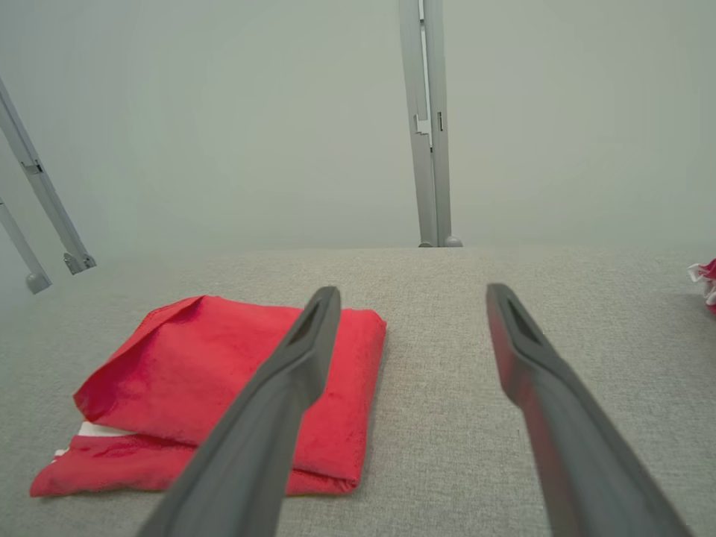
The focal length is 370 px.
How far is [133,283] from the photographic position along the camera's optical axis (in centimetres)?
53.3

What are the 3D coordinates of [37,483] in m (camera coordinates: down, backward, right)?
(0.140, -0.250, -0.209)

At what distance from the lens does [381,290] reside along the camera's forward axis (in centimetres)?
39.3

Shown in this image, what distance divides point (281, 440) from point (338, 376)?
0.18 m

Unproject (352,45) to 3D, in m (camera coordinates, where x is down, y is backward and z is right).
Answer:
(-0.416, -0.684, -0.010)

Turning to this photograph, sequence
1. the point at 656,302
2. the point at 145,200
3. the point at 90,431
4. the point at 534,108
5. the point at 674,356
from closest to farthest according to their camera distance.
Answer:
1. the point at 674,356
2. the point at 90,431
3. the point at 656,302
4. the point at 534,108
5. the point at 145,200

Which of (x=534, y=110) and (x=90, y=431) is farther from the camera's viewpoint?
(x=534, y=110)

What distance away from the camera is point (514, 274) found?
0.38 m

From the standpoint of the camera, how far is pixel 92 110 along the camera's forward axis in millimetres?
908

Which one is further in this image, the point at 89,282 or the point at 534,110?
the point at 534,110

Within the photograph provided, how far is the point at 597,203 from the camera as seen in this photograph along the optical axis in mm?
684

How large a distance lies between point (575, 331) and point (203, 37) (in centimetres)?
85.2

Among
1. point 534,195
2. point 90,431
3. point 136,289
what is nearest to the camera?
point 90,431

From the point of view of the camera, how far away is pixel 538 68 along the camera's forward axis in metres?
0.61

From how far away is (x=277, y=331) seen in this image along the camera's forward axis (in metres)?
0.28

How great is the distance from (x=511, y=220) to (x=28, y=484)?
0.78m

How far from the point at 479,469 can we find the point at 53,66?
1174mm

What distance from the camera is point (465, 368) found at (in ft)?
0.89

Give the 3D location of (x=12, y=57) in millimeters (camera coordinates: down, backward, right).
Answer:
(-494, -890, -808)

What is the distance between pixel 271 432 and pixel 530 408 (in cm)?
5.1

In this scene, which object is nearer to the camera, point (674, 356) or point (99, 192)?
point (674, 356)

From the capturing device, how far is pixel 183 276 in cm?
52.0

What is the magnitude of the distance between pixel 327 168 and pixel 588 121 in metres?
0.52
